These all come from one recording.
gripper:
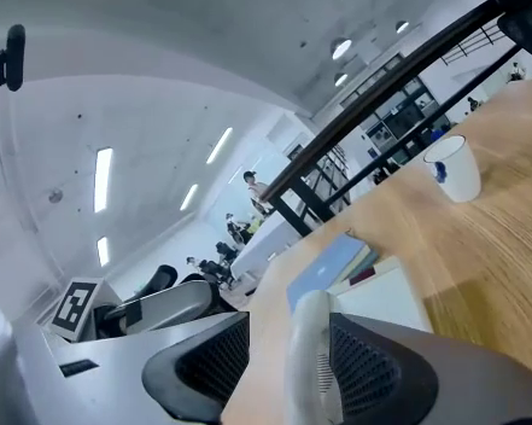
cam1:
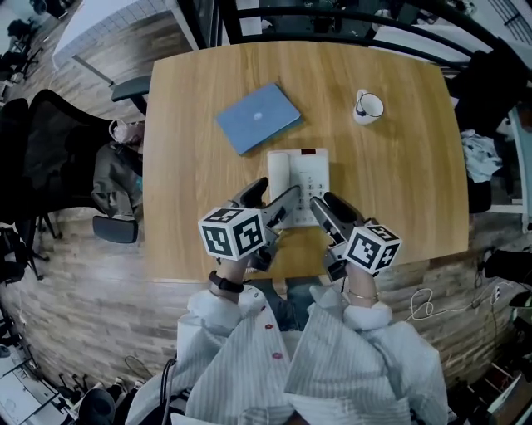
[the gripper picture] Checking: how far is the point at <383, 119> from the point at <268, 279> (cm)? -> 653
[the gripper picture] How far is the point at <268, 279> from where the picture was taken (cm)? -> 73
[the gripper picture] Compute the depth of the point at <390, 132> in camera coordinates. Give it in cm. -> 491
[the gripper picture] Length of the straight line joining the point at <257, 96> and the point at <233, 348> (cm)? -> 302
